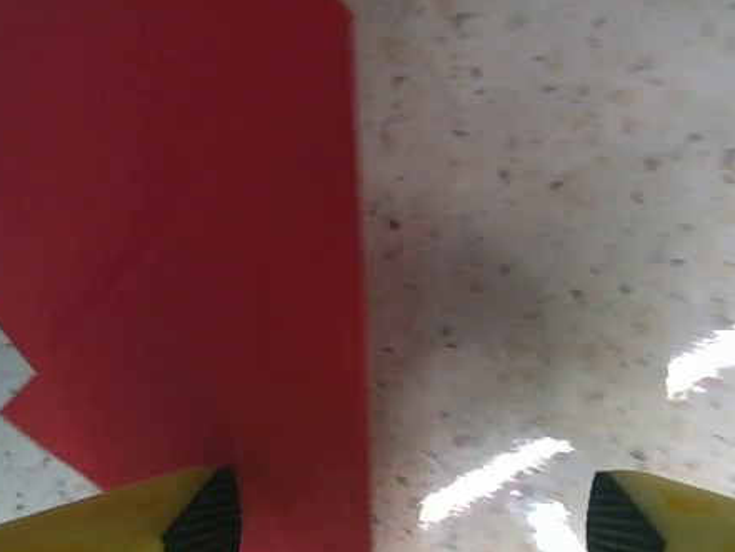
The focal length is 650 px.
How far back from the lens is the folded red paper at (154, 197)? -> 5.1 inches.
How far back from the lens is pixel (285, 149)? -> 4.8 inches.
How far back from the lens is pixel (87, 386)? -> 5.6 inches.
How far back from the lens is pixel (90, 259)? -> 5.3 inches.
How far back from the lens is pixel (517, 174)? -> 4.5 inches.
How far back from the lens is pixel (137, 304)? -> 5.3 inches.
